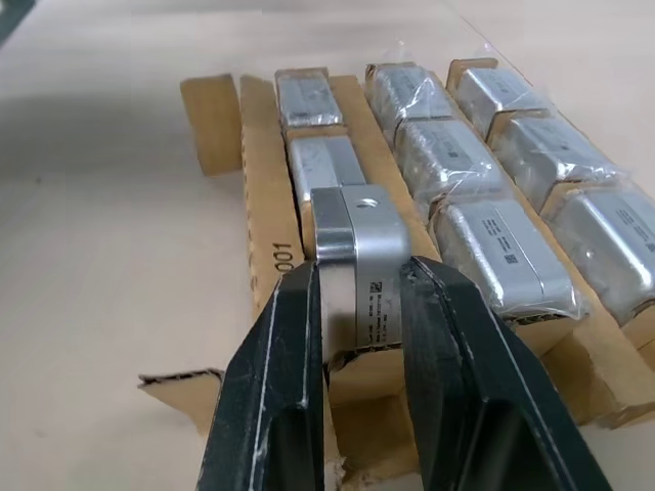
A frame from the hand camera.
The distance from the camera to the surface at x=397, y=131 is 17.0 cm.
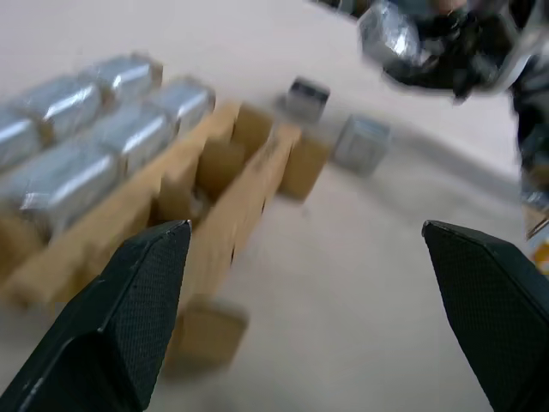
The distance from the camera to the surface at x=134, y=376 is 6.2 cm.
